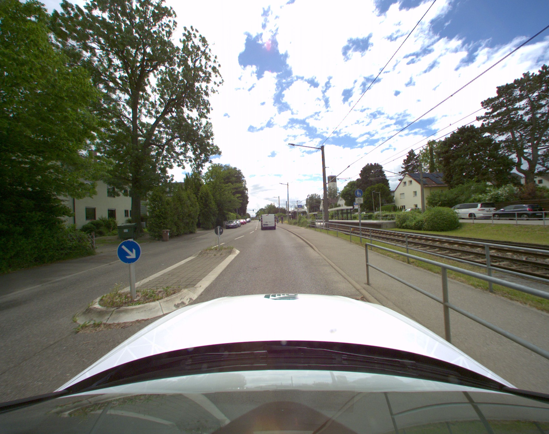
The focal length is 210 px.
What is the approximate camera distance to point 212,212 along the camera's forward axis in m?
33.8

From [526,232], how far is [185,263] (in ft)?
68.0

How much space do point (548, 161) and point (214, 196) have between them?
53.4 meters

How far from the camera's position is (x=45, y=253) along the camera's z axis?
321 inches

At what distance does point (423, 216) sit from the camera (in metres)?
21.0

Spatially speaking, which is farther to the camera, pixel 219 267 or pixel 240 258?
pixel 240 258

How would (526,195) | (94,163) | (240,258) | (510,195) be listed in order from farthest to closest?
(510,195) > (526,195) > (94,163) > (240,258)

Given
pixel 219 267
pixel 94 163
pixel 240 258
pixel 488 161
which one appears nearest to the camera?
pixel 219 267

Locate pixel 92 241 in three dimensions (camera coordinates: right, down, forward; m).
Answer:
(-9.62, 1.29, 10.60)

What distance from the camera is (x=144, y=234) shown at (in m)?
20.2

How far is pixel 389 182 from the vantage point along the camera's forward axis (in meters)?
70.8

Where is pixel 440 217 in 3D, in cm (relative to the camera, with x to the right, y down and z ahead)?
(1522, 17, 1926)

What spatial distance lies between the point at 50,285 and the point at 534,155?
182 ft

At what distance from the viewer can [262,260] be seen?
7.21 meters

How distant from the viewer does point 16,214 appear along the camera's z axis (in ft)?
25.2

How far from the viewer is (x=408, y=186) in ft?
158

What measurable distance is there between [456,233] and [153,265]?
20.4 metres

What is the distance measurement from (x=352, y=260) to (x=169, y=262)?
6.54 meters

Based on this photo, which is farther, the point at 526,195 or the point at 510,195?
the point at 510,195

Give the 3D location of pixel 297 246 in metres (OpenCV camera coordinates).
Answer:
(0.95, 1.54, 10.38)

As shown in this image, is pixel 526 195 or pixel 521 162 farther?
pixel 521 162

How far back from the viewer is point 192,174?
129 feet

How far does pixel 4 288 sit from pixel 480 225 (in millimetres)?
27263
